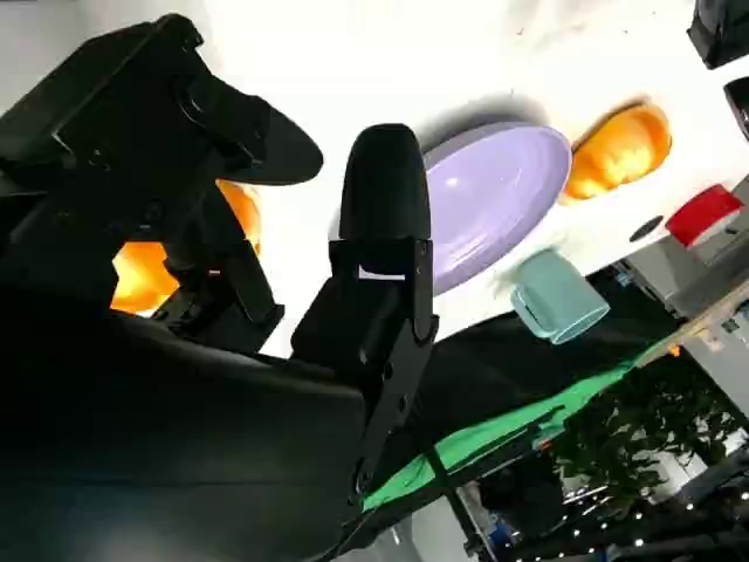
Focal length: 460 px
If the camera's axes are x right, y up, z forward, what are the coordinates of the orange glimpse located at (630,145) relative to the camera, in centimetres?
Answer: (20.2, 11.1, 36.0)
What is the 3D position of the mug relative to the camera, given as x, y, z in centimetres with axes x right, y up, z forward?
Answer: (20.3, -1.8, 51.6)
